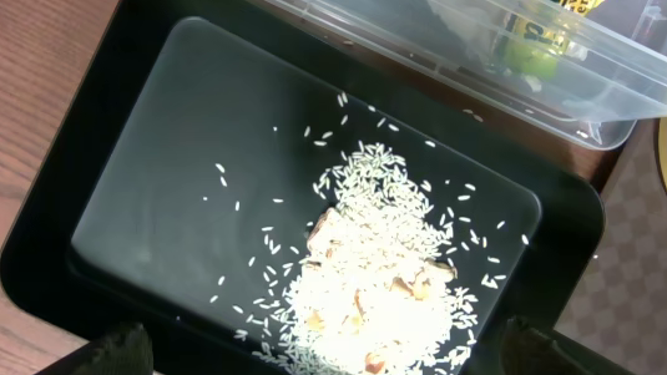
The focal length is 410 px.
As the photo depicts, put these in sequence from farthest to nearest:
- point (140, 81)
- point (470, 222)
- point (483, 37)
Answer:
point (470, 222)
point (140, 81)
point (483, 37)

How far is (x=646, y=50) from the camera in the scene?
0.144m

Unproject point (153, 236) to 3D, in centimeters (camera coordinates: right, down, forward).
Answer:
(-10.5, 2.8, 23.3)

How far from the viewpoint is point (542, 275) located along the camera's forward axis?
238mm

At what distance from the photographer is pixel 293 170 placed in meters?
0.236

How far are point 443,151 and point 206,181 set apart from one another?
5.52 inches

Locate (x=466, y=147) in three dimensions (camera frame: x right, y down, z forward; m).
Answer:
(0.078, -0.023, 0.241)

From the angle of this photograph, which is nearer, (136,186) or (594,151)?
(136,186)

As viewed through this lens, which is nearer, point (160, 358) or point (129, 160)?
point (160, 358)

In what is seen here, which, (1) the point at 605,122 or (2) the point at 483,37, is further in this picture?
(1) the point at 605,122

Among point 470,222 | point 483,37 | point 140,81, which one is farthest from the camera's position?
point 470,222

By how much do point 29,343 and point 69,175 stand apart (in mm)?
110

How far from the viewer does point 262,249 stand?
0.237 meters

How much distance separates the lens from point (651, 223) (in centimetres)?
25.4

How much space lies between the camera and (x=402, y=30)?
8.96 inches

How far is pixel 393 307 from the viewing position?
243 millimetres

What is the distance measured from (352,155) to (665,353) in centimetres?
23.7

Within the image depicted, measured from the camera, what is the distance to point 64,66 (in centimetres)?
22.8

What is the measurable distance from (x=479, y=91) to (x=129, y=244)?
224 millimetres

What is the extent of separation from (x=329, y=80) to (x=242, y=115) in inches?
2.12

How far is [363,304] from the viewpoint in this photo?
0.792 feet

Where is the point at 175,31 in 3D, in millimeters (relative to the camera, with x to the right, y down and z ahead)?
(-90, -88, 228)
